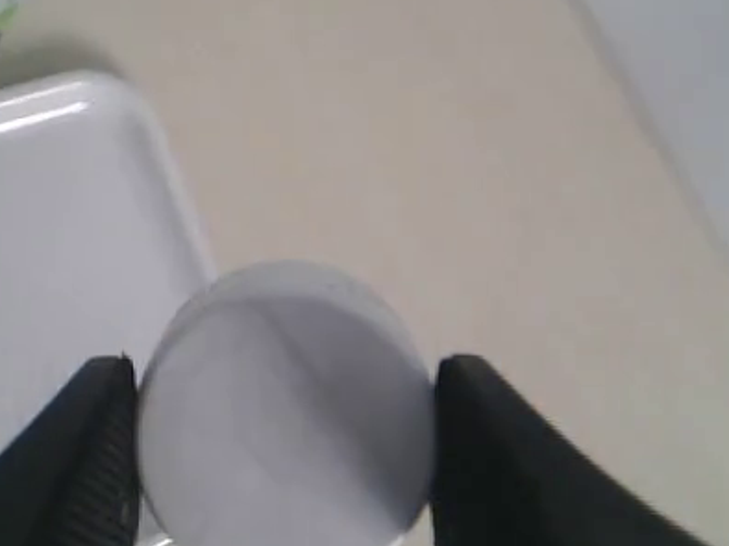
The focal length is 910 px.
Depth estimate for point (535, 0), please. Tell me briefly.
Approximately 0.493 m.
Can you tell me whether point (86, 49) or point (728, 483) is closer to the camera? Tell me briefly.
Going with point (86, 49).
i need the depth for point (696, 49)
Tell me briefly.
Depth: 0.461 m.
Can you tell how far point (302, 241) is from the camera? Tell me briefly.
Estimated at 0.420 m.
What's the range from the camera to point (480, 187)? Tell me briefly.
Looks like 0.468 m.
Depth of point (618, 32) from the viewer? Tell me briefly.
Roughly 0.494 m from the viewpoint.
